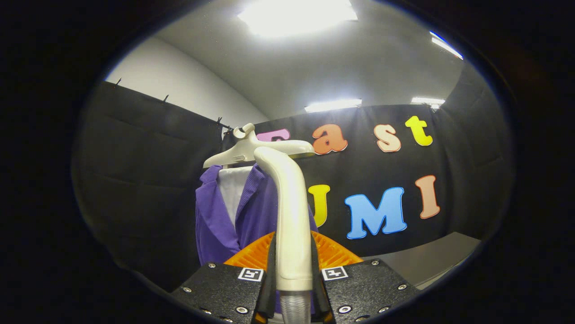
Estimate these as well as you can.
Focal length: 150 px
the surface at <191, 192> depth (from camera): 793 mm.
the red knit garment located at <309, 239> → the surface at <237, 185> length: No red knit garment in view.
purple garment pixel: <215, 216>
